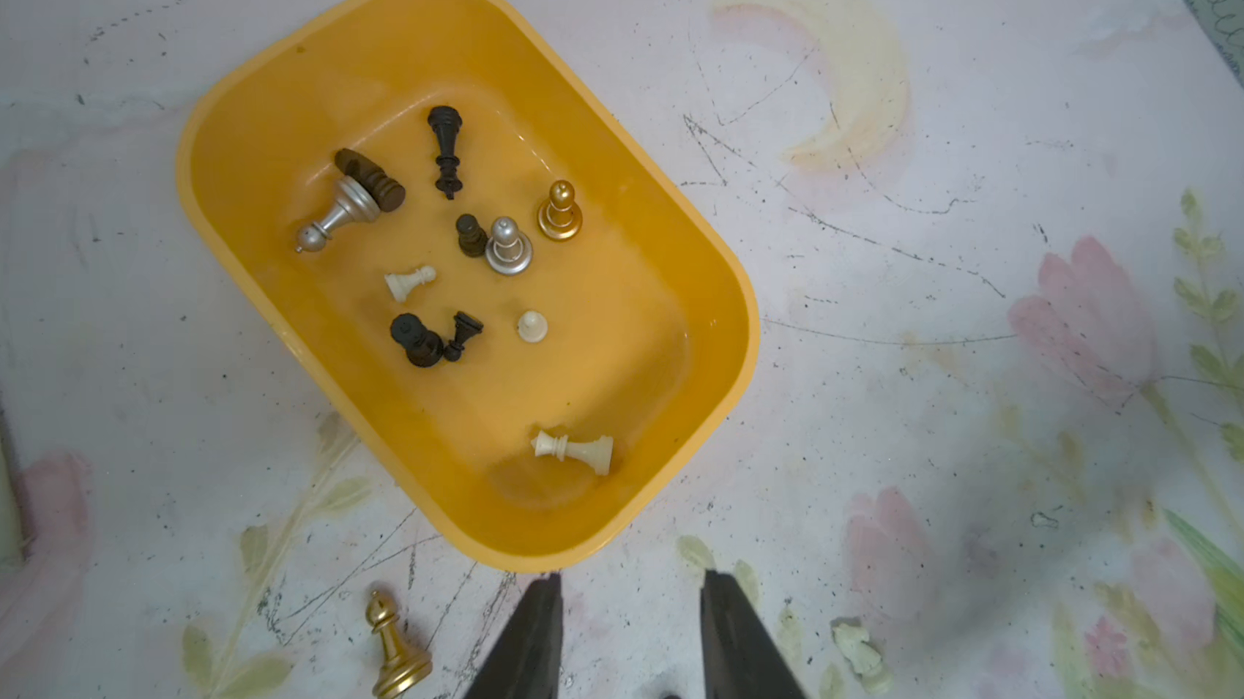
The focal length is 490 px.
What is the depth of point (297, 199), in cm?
26.0
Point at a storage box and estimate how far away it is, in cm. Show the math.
Pixel: (244, 127)
Opposite edges: (290, 35), (664, 487)
Span in pixels = sqrt((664 - 290)^2 + (487 - 35)^2) = 587 px
Real span: about 24.5 cm
Distance = focal length * real span / span in pixels = 490 * 24.5 / 587 = 20.5 cm
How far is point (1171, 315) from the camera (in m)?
0.34
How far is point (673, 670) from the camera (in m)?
0.25
